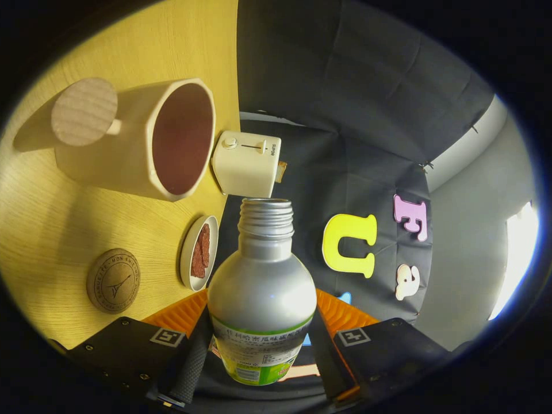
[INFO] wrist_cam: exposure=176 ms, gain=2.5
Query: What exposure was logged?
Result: The logged exposure was 176 ms.
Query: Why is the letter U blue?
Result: It's yellow, not blue.
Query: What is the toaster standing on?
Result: The wooden table.
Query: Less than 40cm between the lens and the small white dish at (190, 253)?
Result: Yes.
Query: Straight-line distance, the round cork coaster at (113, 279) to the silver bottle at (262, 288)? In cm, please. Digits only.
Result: 16
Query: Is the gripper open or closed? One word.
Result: Open
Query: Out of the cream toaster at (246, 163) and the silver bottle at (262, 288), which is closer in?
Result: silver bottle
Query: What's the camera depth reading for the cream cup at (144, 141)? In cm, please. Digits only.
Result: 5
